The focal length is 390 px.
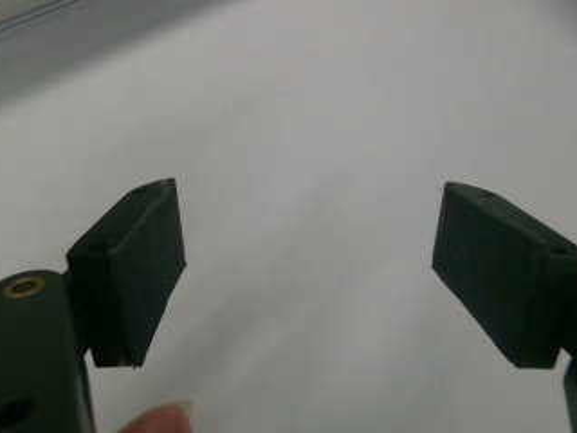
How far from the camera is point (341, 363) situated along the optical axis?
145 millimetres

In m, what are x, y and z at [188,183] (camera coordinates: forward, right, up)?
(0.170, -0.044, 0.014)

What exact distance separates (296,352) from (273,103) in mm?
119

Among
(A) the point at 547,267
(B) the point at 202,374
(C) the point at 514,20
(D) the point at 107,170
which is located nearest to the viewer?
(A) the point at 547,267

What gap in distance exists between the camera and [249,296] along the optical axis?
15.1 cm

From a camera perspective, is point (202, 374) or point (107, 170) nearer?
point (202, 374)

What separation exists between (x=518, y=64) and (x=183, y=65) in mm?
196

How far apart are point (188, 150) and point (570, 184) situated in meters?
0.191

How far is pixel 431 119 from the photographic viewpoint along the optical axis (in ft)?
0.676

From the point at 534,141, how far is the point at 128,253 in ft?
0.707

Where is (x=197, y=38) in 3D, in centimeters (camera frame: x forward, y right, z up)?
(21.0, -4.9, 9.6)

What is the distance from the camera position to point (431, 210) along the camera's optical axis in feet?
0.593

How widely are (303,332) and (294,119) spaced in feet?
0.336

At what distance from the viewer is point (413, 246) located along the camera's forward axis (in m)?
0.171

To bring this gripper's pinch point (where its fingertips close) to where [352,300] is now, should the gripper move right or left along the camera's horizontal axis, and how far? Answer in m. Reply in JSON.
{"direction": "right", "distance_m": 0.022}

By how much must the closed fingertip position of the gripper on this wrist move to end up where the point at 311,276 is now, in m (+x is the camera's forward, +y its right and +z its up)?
(0.051, 0.006, -0.029)

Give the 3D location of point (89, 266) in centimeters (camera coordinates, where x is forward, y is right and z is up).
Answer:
(7.2, -3.7, -0.9)

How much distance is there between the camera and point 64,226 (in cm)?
15.4

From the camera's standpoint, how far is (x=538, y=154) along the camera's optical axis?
206 millimetres

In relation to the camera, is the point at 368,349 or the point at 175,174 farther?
the point at 175,174

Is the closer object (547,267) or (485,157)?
(547,267)

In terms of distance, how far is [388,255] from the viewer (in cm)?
16.8

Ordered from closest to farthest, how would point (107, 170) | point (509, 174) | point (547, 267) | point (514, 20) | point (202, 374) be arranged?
point (547, 267) < point (202, 374) < point (107, 170) < point (509, 174) < point (514, 20)

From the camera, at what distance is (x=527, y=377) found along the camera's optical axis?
5.98 inches

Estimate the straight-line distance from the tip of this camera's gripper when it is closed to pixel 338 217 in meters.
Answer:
0.067

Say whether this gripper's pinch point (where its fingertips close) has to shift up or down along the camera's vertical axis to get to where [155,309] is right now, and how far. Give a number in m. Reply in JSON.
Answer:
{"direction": "down", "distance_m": 0.026}
